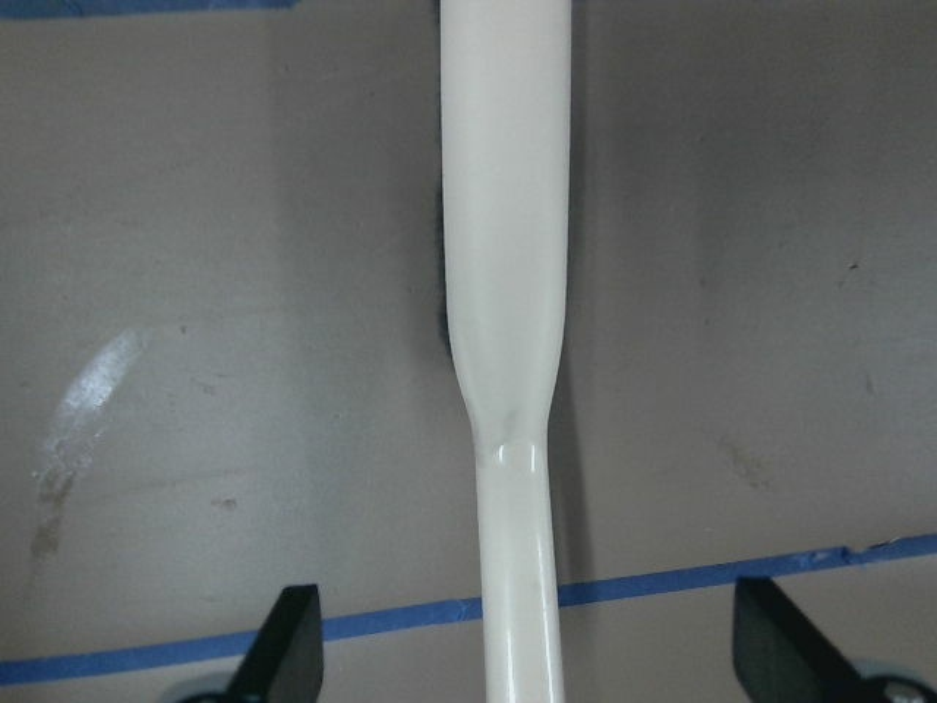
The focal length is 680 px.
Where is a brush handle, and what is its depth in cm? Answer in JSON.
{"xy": [505, 47], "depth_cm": 19.9}
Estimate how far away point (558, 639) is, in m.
0.214
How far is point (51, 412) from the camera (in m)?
0.250
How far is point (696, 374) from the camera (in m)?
0.282
